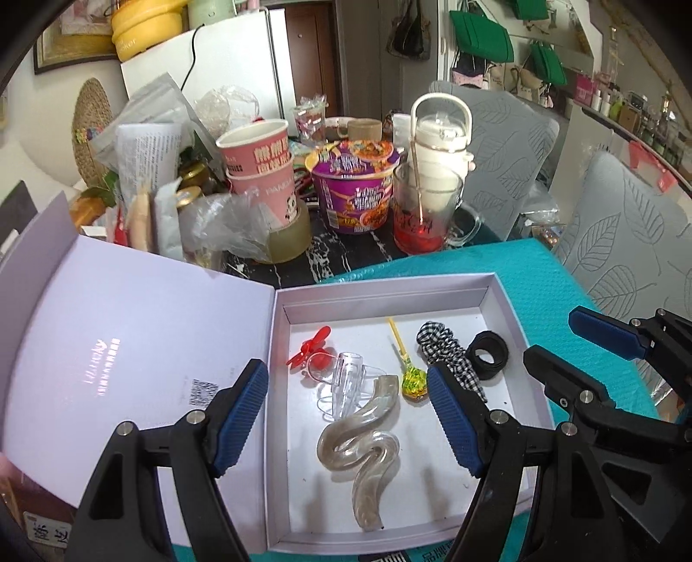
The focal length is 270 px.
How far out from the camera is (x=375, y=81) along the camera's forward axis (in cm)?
219.5

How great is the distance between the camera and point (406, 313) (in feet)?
0.91

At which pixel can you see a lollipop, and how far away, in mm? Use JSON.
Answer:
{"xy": [411, 380], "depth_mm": 214}

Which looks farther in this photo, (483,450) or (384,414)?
(384,414)

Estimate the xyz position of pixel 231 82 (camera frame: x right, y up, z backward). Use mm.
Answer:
(-326, 607, -534)

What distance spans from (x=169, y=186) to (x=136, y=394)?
20.8 centimetres

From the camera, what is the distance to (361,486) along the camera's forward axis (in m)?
0.15

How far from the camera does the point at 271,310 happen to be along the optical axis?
226mm

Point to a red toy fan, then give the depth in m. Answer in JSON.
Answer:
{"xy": [309, 350], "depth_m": 0.235}

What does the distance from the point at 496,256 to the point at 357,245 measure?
199mm

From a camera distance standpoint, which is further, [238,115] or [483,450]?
[238,115]

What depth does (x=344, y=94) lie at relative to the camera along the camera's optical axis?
2814 mm

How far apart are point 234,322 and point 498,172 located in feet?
2.12

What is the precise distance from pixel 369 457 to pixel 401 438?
4.8cm

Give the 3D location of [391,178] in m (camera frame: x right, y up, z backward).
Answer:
(0.063, 0.156, -0.336)

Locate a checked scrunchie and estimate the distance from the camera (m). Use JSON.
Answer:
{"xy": [441, 350], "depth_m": 0.228}

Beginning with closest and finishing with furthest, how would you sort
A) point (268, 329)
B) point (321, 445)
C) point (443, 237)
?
point (321, 445), point (268, 329), point (443, 237)

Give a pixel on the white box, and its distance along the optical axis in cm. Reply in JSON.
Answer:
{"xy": [501, 314], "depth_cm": 23.1}

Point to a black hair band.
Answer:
(488,354)

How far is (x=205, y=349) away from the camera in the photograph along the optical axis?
0.17m

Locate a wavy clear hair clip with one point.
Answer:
(363, 440)

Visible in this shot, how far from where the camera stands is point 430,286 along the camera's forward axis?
25.1 centimetres

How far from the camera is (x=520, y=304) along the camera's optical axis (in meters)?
0.28
